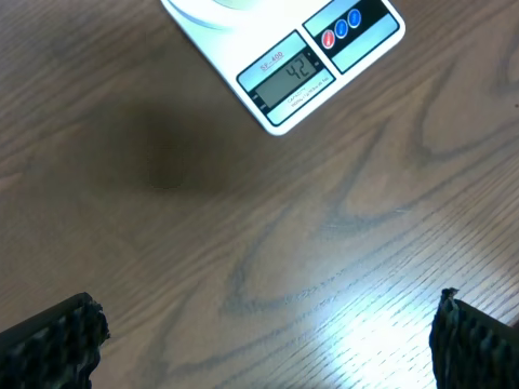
The small display @ (296, 70) is located 0.248 meters from the end effector's fingertips.
Aligning the claw with the scale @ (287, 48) in the tool frame takes 0.015 meters right and 0.053 meters up.
In the pointing direction, the distance still to close between the jaws and the scale is 0.252 meters.
